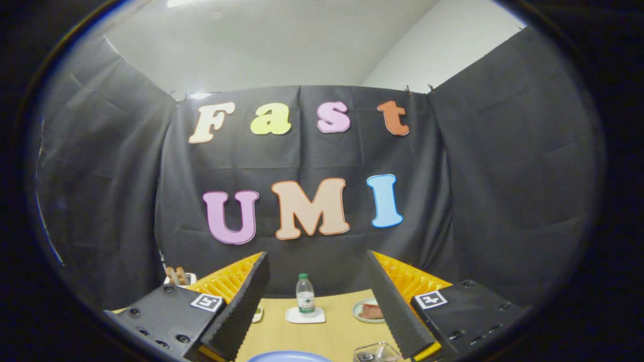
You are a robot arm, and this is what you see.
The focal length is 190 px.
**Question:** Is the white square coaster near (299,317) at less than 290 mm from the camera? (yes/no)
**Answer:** No

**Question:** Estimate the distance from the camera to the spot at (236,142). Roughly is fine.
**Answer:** 1097 mm

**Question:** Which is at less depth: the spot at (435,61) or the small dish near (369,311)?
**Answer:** The small dish near (369,311)

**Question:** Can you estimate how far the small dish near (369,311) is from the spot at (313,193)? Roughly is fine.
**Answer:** 722 mm

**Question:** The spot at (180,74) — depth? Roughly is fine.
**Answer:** 1636 mm

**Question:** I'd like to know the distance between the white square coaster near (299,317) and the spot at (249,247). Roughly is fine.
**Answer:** 481 mm

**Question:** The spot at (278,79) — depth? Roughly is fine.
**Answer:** 2197 mm

